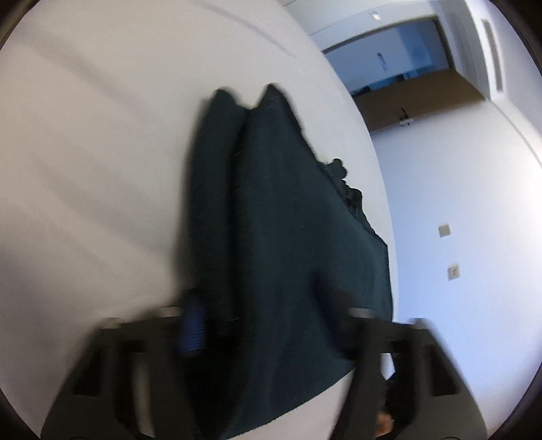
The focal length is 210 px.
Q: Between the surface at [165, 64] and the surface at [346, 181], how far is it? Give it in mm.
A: ~369 mm
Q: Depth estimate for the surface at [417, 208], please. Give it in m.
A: ~1.423 m
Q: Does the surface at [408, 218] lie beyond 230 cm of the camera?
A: no
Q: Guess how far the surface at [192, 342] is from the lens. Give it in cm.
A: ~6.1 cm
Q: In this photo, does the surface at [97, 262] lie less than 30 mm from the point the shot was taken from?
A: no
